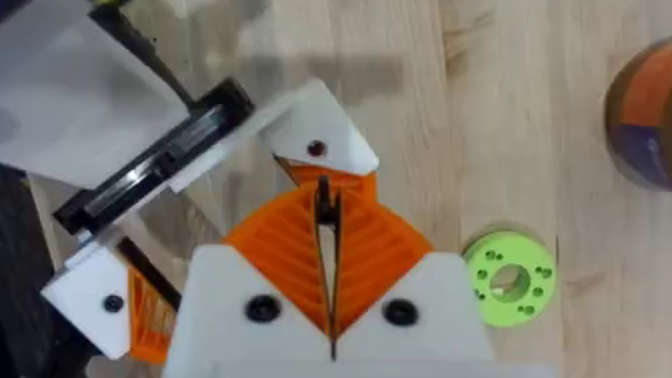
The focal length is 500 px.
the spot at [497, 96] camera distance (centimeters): 44
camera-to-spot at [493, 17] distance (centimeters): 42
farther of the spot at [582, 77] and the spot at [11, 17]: spot at [582, 77]
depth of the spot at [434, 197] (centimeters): 45
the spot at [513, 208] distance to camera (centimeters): 46
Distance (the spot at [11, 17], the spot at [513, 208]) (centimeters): 42
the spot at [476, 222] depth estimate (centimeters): 46
